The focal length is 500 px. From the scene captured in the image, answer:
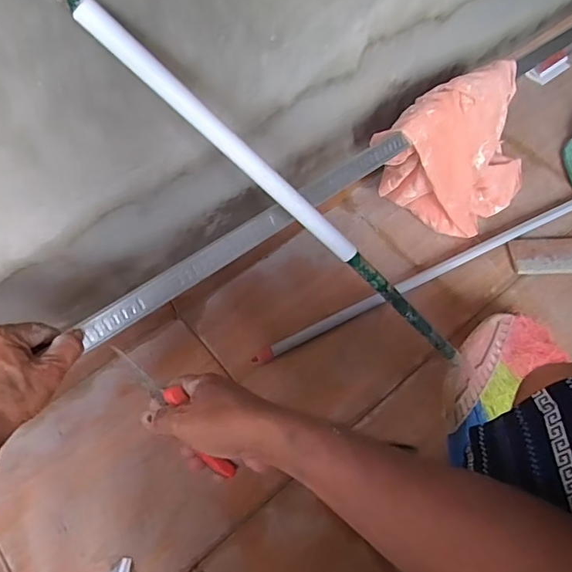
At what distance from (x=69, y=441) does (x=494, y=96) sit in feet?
2.815

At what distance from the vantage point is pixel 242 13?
0.538 meters

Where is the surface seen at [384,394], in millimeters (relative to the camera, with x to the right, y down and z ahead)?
(162, 177, 800)

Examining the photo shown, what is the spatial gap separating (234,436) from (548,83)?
1181mm

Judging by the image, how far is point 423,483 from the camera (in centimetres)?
34.7

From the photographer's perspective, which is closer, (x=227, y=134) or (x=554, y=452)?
(x=554, y=452)

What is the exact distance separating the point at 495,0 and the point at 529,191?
363mm

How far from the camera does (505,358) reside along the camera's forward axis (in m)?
0.765

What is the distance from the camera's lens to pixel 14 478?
2.426 feet

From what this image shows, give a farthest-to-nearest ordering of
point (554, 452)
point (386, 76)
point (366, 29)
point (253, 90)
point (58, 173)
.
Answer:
point (386, 76) → point (366, 29) → point (253, 90) → point (58, 173) → point (554, 452)

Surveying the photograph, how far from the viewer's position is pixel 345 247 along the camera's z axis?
1.851 feet

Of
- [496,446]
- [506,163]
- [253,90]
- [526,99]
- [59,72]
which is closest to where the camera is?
[496,446]

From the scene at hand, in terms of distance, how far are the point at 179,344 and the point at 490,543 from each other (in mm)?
621

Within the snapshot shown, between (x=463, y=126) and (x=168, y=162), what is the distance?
466mm

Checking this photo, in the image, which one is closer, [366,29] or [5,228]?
[5,228]

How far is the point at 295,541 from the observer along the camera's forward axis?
0.688 metres

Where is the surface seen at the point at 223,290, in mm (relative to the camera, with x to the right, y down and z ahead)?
(-111, 9, 894)

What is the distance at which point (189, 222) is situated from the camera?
0.732 m

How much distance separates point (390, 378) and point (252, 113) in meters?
0.464

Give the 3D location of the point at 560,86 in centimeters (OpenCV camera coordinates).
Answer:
(65.2, -47.1, 114.7)

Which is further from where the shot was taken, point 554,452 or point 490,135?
point 490,135

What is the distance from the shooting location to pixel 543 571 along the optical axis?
0.289 meters

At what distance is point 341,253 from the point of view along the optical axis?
568 mm
